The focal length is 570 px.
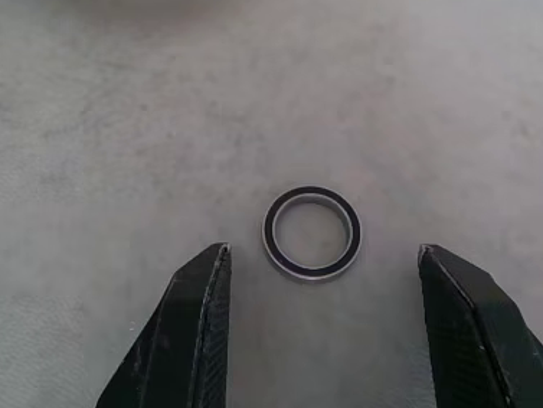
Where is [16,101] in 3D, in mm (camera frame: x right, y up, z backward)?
(-57, 23, -124)

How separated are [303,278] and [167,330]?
0.038 meters

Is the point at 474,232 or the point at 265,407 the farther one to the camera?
the point at 474,232

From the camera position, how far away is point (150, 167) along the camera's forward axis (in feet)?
0.389

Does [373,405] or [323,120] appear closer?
[373,405]

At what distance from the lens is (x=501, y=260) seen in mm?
113

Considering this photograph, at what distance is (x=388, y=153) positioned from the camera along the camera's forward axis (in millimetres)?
125

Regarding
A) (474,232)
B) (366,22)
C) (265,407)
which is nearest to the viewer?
(265,407)

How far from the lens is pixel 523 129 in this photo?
5.16 inches

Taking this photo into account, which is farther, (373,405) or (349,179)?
(349,179)

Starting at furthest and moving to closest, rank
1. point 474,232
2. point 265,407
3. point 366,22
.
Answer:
point 366,22 → point 474,232 → point 265,407

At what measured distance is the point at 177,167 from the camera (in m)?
0.119

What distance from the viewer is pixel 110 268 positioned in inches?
4.20

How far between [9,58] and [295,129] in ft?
0.227

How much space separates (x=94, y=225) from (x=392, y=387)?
0.063 meters

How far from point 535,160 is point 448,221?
0.027 m

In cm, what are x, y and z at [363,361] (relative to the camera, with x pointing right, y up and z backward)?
(1.6, -2.7, -10.0)

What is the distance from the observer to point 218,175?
11.9cm

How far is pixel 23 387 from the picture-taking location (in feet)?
0.310

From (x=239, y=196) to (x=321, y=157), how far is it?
20 millimetres

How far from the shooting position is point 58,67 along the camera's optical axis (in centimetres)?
13.0

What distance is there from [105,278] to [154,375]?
4.0 centimetres

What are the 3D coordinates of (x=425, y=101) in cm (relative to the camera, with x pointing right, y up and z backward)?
(3.6, 2.4, -13.3)
